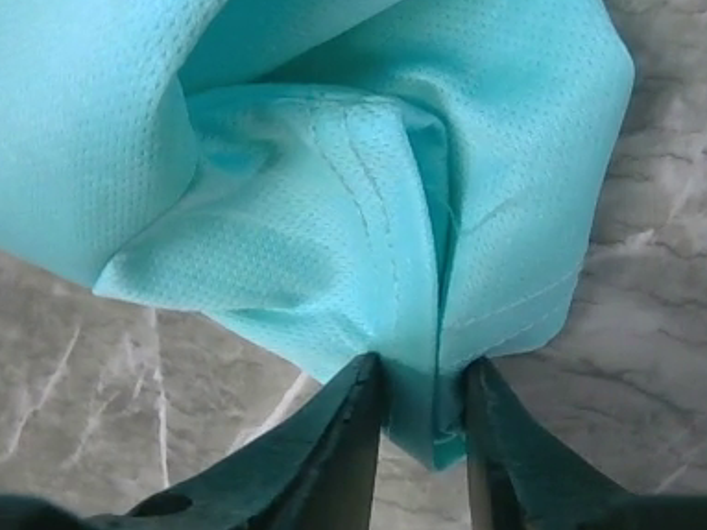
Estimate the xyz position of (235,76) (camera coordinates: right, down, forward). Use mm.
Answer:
(-20, -32, 128)

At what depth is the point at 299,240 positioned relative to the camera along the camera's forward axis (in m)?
0.14

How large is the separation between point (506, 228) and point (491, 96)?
21mm

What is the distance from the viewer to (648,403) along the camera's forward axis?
0.14 meters

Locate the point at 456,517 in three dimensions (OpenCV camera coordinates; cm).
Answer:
(2.4, 5.8, 16.5)

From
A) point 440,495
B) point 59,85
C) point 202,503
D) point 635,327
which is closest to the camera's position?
point 202,503

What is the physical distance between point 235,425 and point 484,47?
0.11 m

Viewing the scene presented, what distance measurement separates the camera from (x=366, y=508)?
126 mm

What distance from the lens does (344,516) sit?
0.335 feet

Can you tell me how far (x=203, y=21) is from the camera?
0.331ft

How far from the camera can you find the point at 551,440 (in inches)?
3.69

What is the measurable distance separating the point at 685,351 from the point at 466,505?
62 millimetres

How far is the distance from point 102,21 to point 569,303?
0.09 meters

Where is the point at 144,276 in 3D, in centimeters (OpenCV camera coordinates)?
(-3.8, 0.2, 14.0)

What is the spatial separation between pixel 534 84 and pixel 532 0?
1.3cm

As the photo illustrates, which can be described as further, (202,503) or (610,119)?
(610,119)

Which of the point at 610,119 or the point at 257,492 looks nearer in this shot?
the point at 257,492

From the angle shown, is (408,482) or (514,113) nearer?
(514,113)

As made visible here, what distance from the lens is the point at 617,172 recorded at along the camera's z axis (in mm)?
123

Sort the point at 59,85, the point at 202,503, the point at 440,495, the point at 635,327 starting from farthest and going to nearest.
the point at 440,495 > the point at 635,327 > the point at 59,85 > the point at 202,503

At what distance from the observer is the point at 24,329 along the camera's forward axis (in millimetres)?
192

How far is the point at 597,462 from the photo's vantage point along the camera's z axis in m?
0.15
